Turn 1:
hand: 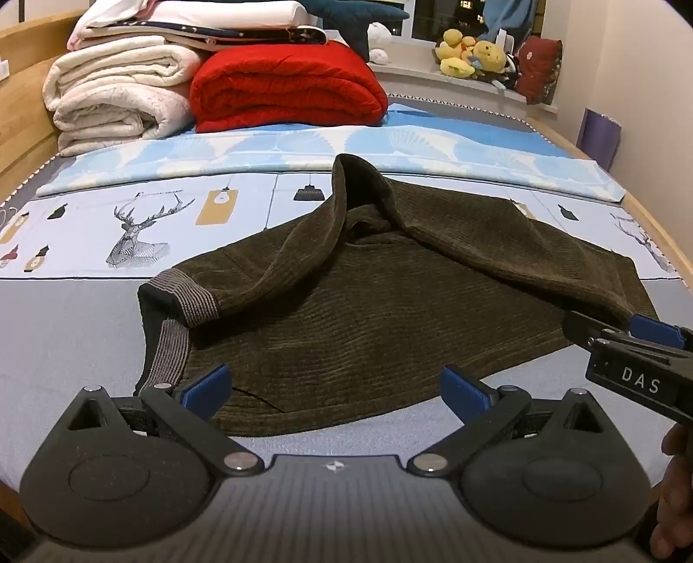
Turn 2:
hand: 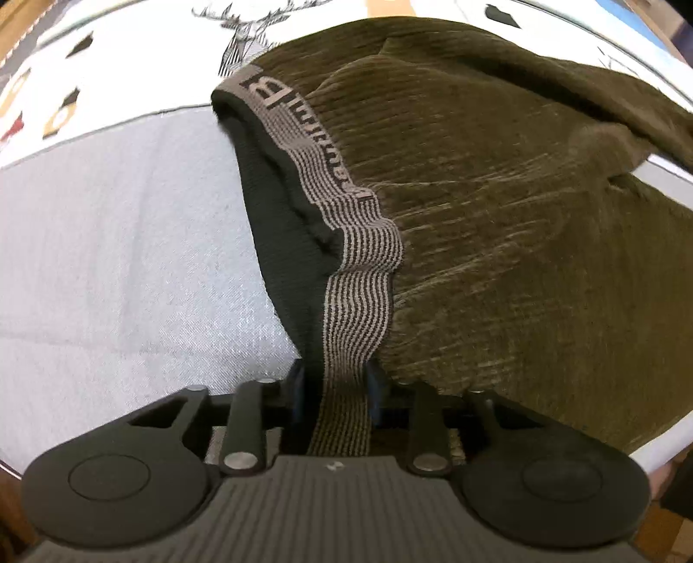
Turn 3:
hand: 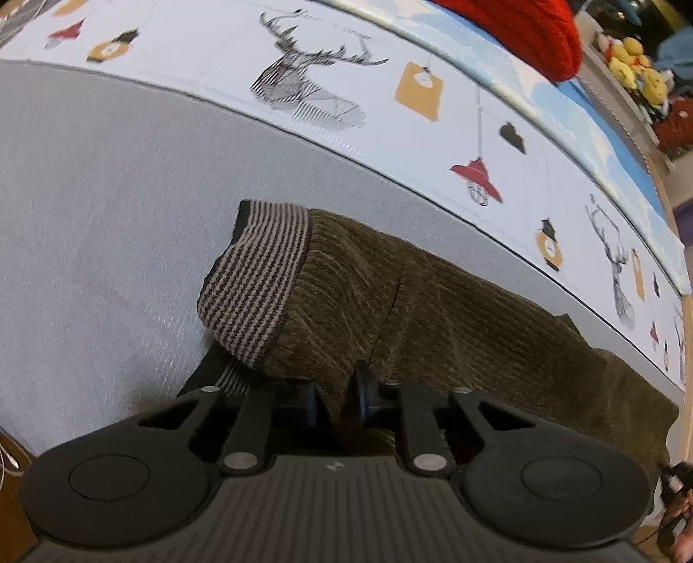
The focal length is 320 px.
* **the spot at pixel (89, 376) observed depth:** 17.1 centimetres
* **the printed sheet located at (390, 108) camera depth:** 33.1 centimetres
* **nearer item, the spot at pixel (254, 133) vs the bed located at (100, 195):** the bed located at (100, 195)
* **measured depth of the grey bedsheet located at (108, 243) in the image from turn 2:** 19.9 centimetres
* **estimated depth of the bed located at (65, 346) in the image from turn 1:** 34.5 centimetres
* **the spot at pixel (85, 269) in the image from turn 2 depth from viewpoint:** 19.5 centimetres
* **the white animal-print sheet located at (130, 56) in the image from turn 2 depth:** 22.8 centimetres
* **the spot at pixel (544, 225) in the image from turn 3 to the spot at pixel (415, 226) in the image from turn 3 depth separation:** 7.9 centimetres
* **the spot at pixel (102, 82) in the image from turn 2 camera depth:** 22.2 centimetres
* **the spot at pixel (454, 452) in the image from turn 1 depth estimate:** 6.4 centimetres
